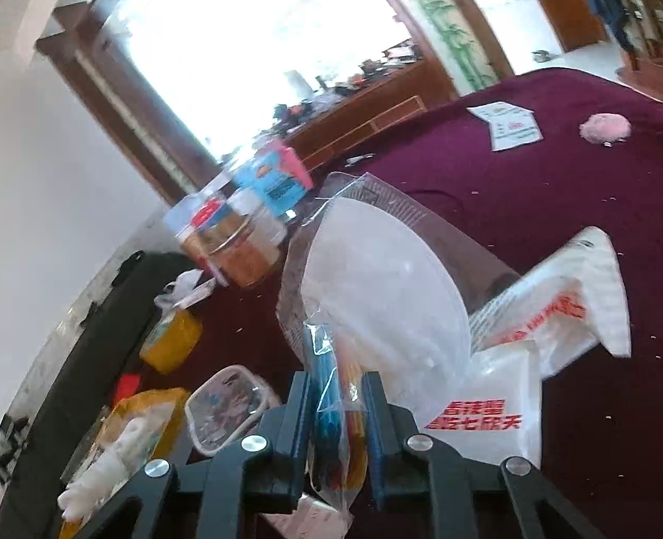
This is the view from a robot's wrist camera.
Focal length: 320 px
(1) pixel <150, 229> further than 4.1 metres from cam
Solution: No
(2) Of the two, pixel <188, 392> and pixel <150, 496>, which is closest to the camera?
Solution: Pixel <150, 496>
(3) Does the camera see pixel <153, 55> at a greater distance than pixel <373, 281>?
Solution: Yes
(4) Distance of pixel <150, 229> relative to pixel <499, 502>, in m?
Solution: Approximately 1.944 metres
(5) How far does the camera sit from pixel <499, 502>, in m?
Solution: Approximately 0.052 metres
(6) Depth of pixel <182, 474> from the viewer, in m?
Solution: Approximately 0.062 metres
